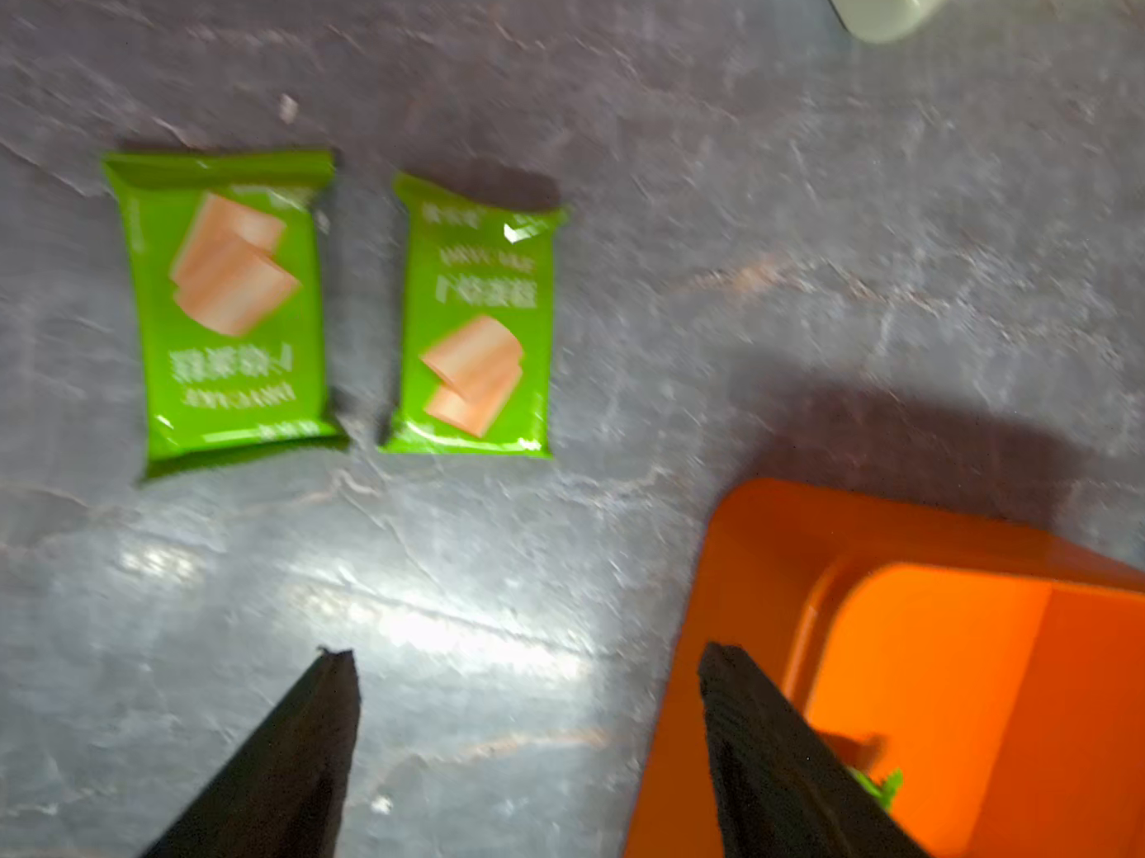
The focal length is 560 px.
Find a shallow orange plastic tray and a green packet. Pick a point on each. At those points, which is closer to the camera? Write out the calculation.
Shallow orange plastic tray: at (1018, 669), depth ≈ 25.8 cm
Green packet: at (479, 274), depth ≈ 15.8 cm
Compare the depths: 15.8 < 25.8
Answer: green packet
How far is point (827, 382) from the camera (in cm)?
21.1
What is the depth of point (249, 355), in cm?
14.7
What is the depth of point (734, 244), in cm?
19.3
